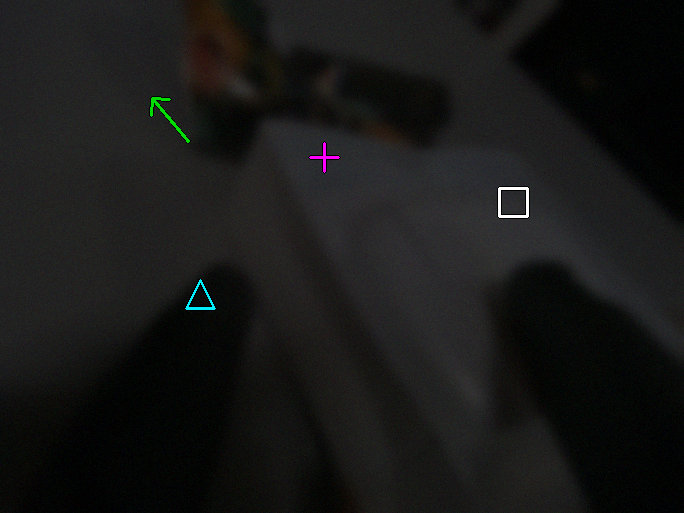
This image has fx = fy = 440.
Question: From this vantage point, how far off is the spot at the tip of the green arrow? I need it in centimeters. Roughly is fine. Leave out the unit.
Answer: 14

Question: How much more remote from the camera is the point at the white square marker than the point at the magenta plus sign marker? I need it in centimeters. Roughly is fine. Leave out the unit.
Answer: 4

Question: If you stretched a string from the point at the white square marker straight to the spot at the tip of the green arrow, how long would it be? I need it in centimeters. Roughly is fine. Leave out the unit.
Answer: 13

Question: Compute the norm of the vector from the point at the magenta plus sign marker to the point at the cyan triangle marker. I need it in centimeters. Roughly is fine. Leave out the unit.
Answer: 6

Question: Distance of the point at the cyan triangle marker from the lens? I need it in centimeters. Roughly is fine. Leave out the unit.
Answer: 8

